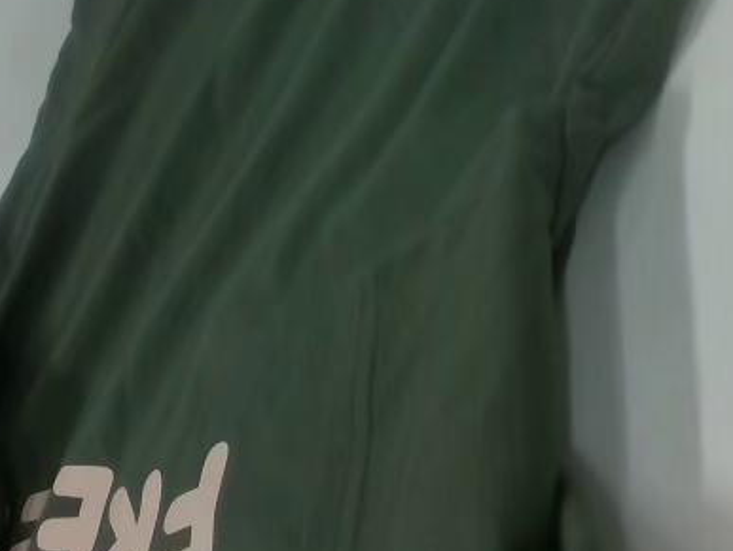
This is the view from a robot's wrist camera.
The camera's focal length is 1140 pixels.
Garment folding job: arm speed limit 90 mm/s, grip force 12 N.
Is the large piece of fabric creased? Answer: Yes, it has several folds.
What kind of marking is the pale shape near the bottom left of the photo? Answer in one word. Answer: Lettering
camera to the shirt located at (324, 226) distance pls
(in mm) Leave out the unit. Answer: 385
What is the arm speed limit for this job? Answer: The arm speed limit is 90 mm/s.
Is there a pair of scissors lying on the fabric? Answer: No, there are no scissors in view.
